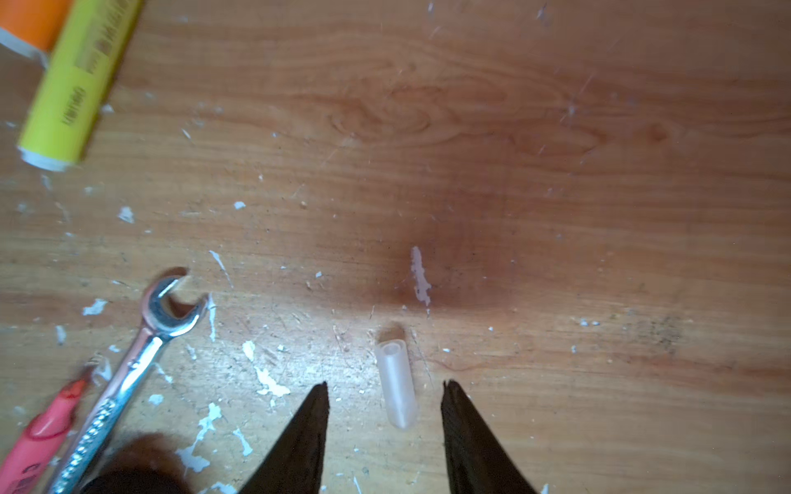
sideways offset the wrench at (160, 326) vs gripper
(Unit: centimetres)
10.2cm to the left or so.
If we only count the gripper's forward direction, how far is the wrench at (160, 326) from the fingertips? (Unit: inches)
Looks like 1.4in.
